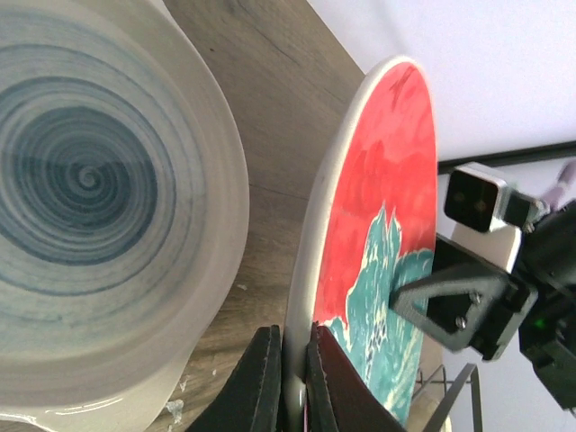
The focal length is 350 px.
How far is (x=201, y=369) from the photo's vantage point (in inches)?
8.48

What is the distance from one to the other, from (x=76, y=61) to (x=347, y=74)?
1.217ft

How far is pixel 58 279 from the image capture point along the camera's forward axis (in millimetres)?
144

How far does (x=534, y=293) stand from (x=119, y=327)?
0.251 m

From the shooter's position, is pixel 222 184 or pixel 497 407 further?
pixel 497 407

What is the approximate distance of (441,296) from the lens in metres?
0.252

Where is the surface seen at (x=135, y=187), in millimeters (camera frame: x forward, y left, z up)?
(177, 79, 16)

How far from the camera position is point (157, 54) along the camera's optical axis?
0.615 feet

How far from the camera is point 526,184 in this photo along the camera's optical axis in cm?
81.0

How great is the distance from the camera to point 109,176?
16.5 cm

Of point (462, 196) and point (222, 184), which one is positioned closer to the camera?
point (222, 184)

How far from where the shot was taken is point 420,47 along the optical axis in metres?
0.463

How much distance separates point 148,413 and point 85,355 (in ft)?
0.163

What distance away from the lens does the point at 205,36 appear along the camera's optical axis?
244mm

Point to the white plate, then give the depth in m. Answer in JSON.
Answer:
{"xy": [90, 198], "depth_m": 0.157}

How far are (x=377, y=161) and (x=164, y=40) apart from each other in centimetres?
12.9

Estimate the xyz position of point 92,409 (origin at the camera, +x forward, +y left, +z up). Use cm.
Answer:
(15.8, 9.1, -8.7)

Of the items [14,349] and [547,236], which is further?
[547,236]
